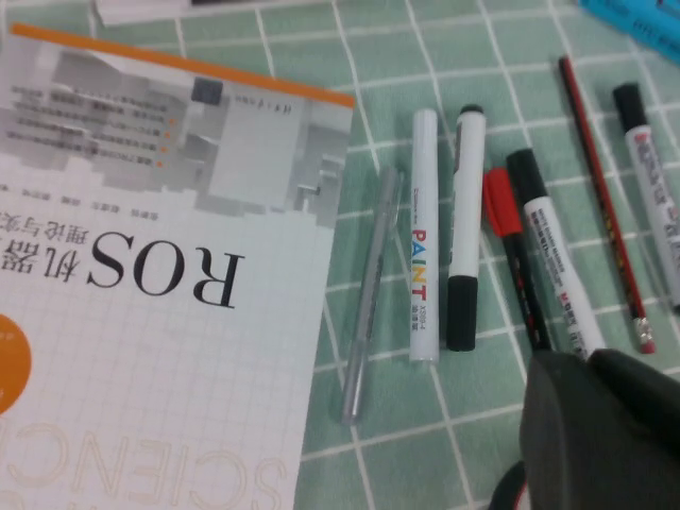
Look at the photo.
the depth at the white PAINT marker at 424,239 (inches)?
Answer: The camera is 13.3 in from the white PAINT marker at 424,239.
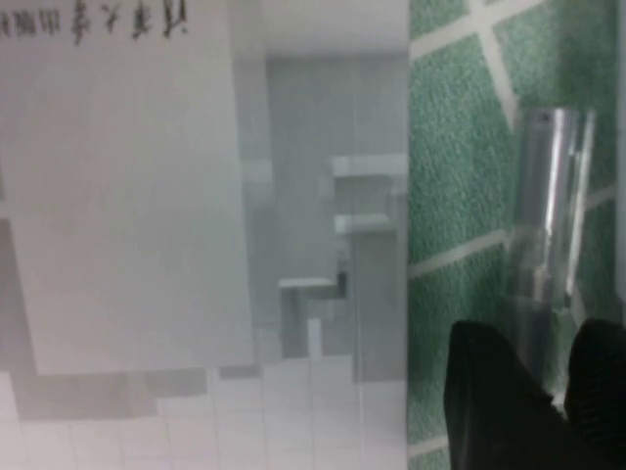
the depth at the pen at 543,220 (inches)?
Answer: The camera is 4.1 in from the pen at 543,220.
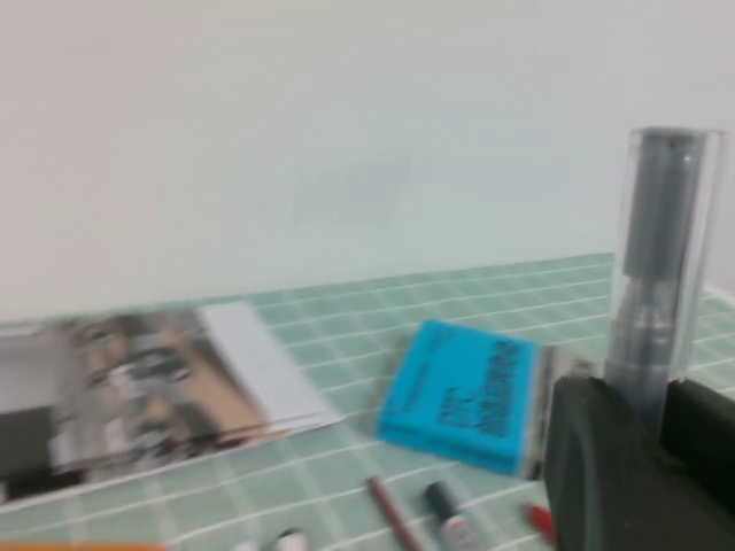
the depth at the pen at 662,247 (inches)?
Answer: The camera is 3.9 in from the pen at 662,247.
